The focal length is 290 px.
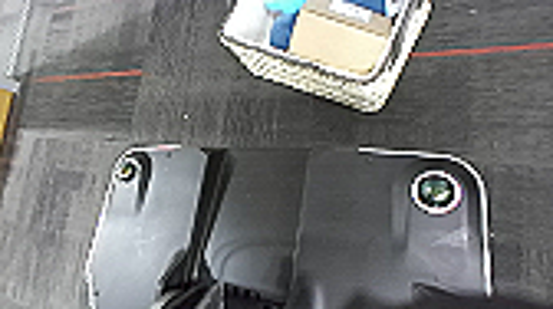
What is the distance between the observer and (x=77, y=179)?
1038mm

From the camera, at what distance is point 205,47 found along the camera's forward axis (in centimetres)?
90.9

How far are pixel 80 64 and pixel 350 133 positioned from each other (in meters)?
1.091

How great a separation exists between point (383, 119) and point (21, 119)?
4.771ft

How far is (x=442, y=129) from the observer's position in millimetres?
620

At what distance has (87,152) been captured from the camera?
1041 mm

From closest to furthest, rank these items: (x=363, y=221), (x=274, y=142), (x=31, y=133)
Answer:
1. (x=363, y=221)
2. (x=274, y=142)
3. (x=31, y=133)

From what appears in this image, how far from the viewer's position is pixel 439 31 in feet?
2.147

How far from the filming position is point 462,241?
34.4cm

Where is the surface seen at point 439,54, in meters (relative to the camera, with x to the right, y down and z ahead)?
(0.386, -0.233, 0.647)

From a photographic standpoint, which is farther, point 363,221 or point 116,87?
point 116,87

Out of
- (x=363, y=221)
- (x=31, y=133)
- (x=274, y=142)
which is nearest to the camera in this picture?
(x=363, y=221)

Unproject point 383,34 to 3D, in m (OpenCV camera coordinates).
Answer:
(0.202, -0.216, 0.504)

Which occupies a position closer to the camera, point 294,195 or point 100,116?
point 294,195

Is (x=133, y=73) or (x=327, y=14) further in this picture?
(x=133, y=73)

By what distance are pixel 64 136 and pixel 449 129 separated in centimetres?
127.6

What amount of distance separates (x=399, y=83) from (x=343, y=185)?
384 mm

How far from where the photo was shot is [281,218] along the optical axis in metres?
0.474

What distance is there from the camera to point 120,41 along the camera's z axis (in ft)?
3.514

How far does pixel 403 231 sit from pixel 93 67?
120.6 centimetres

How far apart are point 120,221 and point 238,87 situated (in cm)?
48.0

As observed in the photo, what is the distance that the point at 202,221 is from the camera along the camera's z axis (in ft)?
1.682

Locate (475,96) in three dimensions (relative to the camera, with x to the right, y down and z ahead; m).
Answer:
(0.438, -0.127, 0.605)
